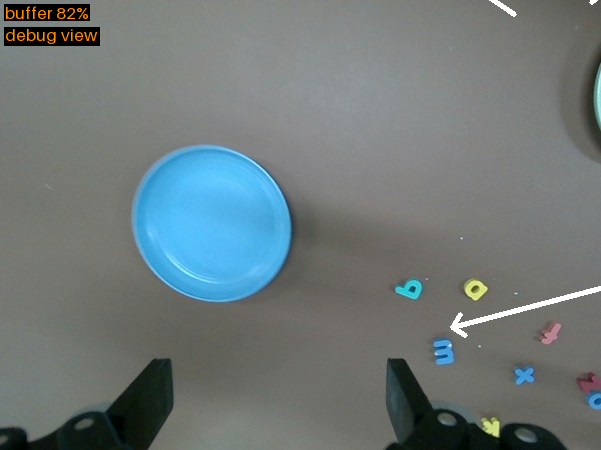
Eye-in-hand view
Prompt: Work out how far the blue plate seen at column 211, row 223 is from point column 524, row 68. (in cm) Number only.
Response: 41.5

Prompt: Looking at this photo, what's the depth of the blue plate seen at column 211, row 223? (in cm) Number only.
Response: 46.4

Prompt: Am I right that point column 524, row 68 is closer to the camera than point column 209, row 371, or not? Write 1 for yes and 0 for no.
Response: 1

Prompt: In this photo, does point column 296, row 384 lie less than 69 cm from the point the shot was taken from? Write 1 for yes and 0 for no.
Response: 1

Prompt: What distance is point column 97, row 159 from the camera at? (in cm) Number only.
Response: 45.8

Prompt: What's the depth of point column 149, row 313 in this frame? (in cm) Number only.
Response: 50.2

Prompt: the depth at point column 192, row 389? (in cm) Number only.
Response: 52.6

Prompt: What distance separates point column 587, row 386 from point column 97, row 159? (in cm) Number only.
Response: 71.9

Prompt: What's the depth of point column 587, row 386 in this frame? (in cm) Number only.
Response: 49.6

